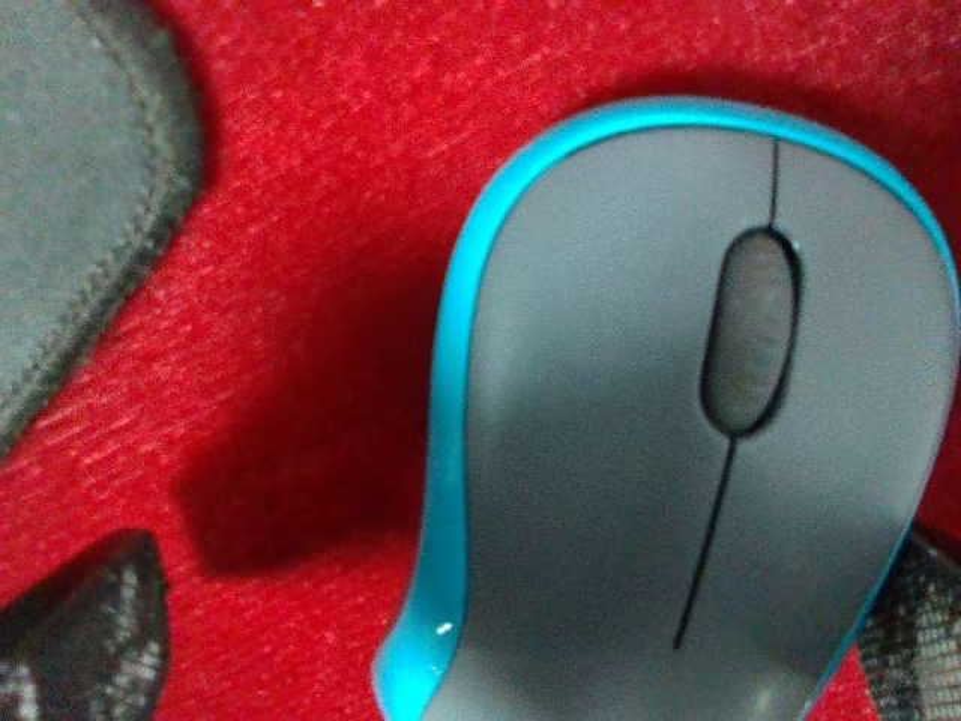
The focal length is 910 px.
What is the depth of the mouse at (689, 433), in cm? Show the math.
Actual span ≈ 5.6 cm
Edges: (431, 386), (927, 477)
Span in the image = sqrt((927 - 431)^2 + (477 - 386)^2) = 504 px
Distance from the camera = focal length * actual span / span in the image = 910 * 5.6 / 504 = 10.1 cm
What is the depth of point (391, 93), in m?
0.108
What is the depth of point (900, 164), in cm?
11.3
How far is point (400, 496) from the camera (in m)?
0.133
